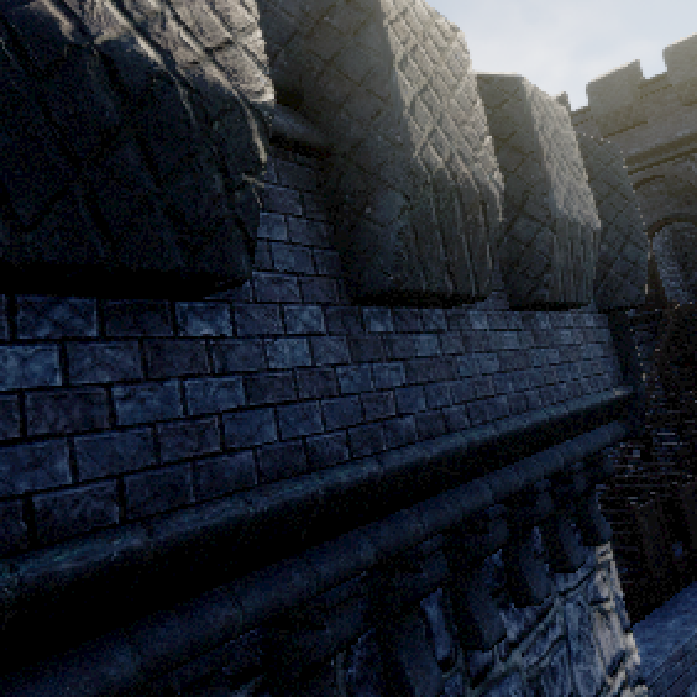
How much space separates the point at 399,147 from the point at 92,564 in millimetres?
2540

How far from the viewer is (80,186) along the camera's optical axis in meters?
2.19

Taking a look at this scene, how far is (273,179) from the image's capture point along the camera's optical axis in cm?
379

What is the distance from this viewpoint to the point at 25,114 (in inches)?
77.6

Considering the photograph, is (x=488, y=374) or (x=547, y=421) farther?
(x=547, y=421)

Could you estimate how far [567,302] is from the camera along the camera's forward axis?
6827mm

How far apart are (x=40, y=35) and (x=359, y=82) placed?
2.39 meters

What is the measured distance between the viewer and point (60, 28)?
6.59 feet

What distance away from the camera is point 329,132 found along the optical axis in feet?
13.8

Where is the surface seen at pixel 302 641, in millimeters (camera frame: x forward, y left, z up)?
(3760, 233, -1276)

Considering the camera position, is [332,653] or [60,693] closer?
[60,693]

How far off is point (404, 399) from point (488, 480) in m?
1.32

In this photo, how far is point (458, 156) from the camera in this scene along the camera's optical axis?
4544 millimetres

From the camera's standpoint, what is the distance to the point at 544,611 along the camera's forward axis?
6.96 meters

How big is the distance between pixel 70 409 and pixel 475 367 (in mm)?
3475

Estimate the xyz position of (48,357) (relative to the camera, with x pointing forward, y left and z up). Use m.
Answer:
(2.43, 0.96, -0.02)

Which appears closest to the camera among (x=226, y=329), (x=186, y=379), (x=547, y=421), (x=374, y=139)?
(x=186, y=379)

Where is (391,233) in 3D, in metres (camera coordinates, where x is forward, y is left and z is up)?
(4.04, -0.20, 0.60)

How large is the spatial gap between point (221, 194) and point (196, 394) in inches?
30.9

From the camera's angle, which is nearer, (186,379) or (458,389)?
(186,379)

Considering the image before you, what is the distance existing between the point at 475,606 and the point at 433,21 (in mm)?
3732

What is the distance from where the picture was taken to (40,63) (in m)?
1.98

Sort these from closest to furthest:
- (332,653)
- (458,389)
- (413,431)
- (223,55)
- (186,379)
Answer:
(223,55), (186,379), (332,653), (413,431), (458,389)
